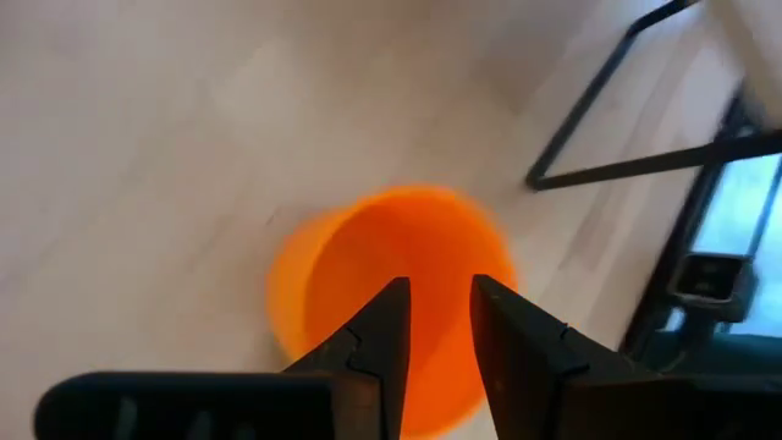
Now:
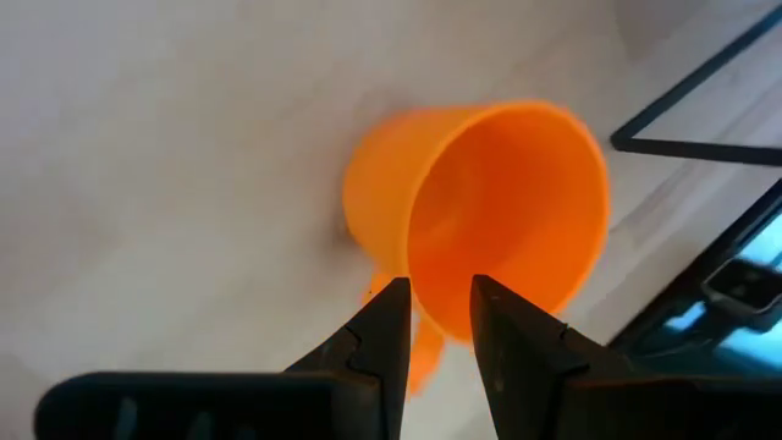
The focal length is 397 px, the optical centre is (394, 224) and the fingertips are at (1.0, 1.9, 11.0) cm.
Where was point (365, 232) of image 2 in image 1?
[291, 332]
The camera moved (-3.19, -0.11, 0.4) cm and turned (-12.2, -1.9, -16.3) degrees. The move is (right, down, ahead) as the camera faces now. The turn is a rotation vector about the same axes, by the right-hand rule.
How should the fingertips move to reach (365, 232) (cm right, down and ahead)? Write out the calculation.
Same point in image 1: (291, 332)
Lens distortion: small
Without the rotation = (291, 332) rotated by (12.2, 1.9, 16.3) degrees = (294, 216)
Shift in x = 294 − 365 = -71 px
Pixels from centre = 294 − 394 = -100 px
Depth = (focal length × move right − pixels from centre × move ahead) / shift = (397 × (-3.19) − (-100) × 0.4) / (-71) = (-1266.43 − (-40)) / (-71) = -1226.43 / (-71) = 17.3 cm
Right of the camera = (x − centre x) × depth / focal length = (365 − 394) × 17.3 / 397 = -1.3 cm
Down from the camera = (y − centre y) × depth / focal length = (232 − 224) × 17.3 / 397 = 0.3 cm
From the fingertips = (right, down, depth) − fingertips = (-1.3, 0.3, 17.3) − (1.0, 1.9, 11.0) = (-2.3, -1.6, 6.3) cm
Is that point where the fingertips would close? no
